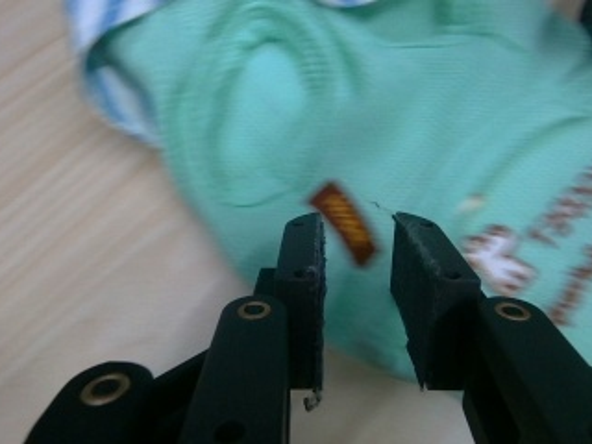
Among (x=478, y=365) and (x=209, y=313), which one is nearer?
(x=478, y=365)

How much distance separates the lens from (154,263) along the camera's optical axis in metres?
0.15

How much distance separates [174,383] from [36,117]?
0.16 meters

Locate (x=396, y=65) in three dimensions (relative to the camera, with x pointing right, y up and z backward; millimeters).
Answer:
(40, 61, -154)

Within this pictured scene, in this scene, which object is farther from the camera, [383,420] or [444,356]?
[383,420]

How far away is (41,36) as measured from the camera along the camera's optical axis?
0.625 feet

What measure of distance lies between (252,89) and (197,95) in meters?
0.02

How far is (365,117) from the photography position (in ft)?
0.47

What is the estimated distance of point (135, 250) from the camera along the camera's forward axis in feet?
0.49

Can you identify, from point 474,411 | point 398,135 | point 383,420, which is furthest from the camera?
point 398,135

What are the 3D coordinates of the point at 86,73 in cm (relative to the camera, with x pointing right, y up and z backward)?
(-7.9, 5.6, -15.7)

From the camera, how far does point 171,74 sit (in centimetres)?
14.7

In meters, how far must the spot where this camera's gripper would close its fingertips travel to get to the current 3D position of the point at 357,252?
0.007

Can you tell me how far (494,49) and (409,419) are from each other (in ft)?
0.46

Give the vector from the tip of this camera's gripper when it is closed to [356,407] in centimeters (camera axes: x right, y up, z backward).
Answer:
(0.1, -5.0, -1.1)

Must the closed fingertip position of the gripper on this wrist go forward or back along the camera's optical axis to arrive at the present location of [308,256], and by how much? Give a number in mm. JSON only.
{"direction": "back", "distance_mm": 28}

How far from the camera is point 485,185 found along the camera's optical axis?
0.474 feet

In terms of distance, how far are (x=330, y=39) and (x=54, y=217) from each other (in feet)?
0.41

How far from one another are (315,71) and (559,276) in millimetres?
115

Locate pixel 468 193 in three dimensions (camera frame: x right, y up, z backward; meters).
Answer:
(0.064, 0.011, -0.144)

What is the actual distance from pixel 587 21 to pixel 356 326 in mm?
138

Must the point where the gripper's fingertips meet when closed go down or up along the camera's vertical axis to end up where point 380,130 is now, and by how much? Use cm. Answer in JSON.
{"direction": "up", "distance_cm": 4.0}

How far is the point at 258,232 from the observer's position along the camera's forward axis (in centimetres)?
12.9

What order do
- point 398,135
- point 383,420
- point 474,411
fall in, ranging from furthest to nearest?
point 398,135
point 383,420
point 474,411

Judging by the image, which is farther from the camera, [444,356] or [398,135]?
[398,135]

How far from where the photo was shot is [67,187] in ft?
0.53

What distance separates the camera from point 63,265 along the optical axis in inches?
5.89
